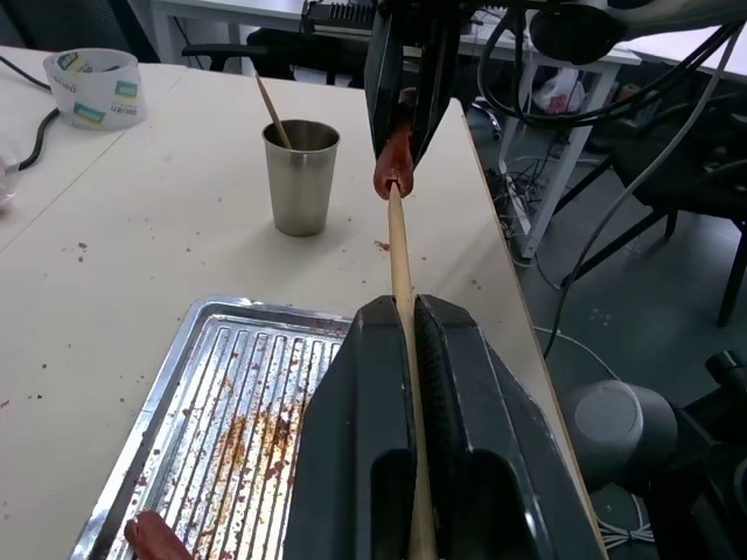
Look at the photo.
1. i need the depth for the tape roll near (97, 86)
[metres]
roughly 0.52 metres
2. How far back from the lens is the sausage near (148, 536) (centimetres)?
roughly 20 centimetres
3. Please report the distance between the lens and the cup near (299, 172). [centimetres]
roughly 37 centimetres
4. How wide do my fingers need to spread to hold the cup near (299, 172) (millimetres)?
roughly 52 millimetres
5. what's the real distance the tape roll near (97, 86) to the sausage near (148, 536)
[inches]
roughly 20 inches
